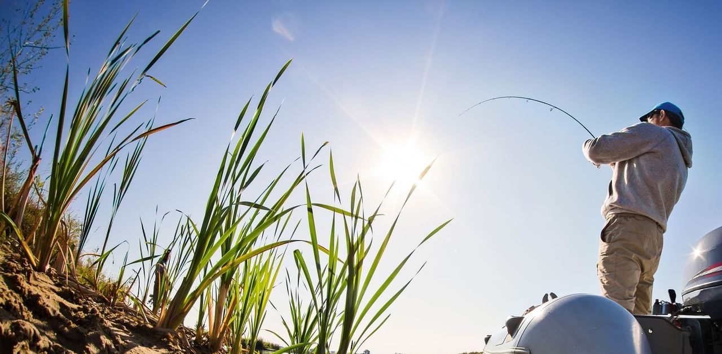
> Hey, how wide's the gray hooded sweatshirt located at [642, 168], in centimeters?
Around 64.0 centimeters, I'd say.
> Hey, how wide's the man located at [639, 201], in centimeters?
Around 44.2 centimeters, I'd say.
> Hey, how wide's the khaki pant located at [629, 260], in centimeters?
Around 38.6 centimeters, I'd say.
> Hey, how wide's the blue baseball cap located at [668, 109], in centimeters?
Around 20.0 centimeters, I'd say.
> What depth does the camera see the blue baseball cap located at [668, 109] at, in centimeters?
That's 381.5 centimeters.
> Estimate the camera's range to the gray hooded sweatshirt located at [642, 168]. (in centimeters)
About 347.0 centimeters from the camera.
